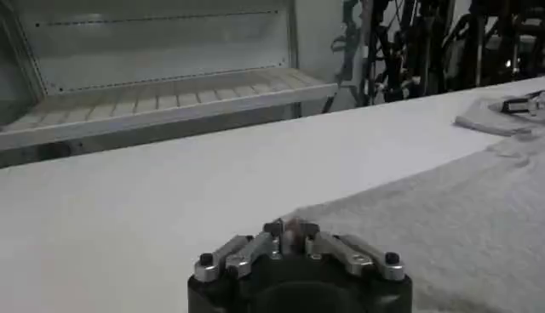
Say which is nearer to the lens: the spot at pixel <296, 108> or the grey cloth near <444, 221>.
the grey cloth near <444, 221>
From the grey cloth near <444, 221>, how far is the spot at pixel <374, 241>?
~0.067 m
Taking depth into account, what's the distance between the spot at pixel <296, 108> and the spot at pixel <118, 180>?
~0.991 m
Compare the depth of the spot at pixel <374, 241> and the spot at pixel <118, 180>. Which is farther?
the spot at pixel <118, 180>
